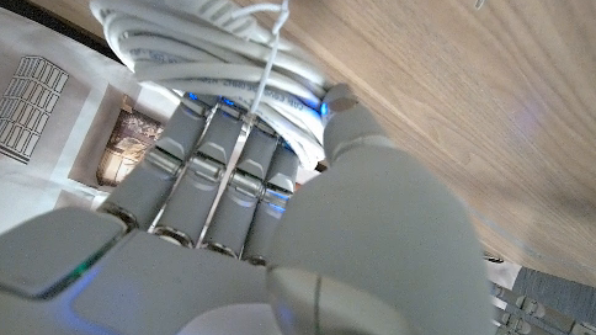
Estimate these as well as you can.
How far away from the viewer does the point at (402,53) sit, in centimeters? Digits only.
21.2
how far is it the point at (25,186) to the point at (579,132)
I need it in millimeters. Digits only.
584
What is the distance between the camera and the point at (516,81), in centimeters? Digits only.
20.0
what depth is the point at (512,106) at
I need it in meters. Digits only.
0.224
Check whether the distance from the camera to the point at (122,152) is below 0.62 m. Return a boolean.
true
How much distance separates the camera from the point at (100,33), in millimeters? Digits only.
374
